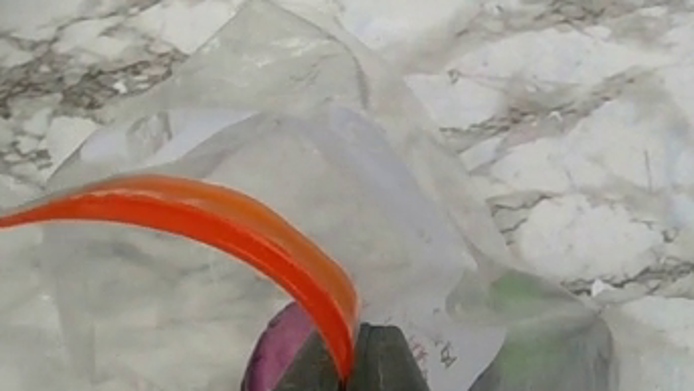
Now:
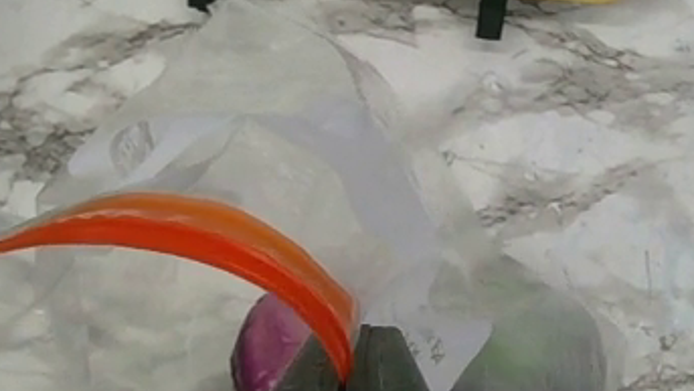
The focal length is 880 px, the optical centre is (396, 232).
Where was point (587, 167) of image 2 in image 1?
[586, 77]
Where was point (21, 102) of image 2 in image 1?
[59, 48]
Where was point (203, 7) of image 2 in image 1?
out of view
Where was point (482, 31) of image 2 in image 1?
out of view
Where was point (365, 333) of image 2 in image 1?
on the gripper
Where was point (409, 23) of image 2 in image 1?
out of view
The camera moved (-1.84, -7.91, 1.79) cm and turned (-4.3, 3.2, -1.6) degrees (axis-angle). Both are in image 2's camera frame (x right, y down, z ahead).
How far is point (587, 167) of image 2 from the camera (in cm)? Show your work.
Same point in image 1: (586, 77)
Lens distortion: small
Without the rotation = (586, 77) rotated by (4.3, -3.2, 1.6) degrees = (543, 15)
Parallax in y = 15 - 167 = -152 px
Pixels from centre = 15 - 232 = -217 px
Depth = (focal length * move down - pixels from centre * move ahead) / parallax = (880 * (-7.91) - (-217) * 1.79) / (-152) = (-6960.8 - (-388.43)) / (-152) = -6572.37 / (-152) = 43.2 cm
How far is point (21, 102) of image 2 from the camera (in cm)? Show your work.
Same point in image 1: (59, 48)
Lens distortion: small
Without the rotation = (59, 48) rotated by (4.3, -3.2, 1.6) degrees = (1, -38)
Parallax in y = -38 - 102 = -140 px
Pixels from centre = -38 - 232 = -270 px
Depth = (focal length * move down - pixels from centre * move ahead) / parallax = (880 * (-7.91) - (-270) * 1.79) / (-140) = (-6960.8 - (-483.3)) / (-140) = -6477.5 / (-140) = 46.3 cm
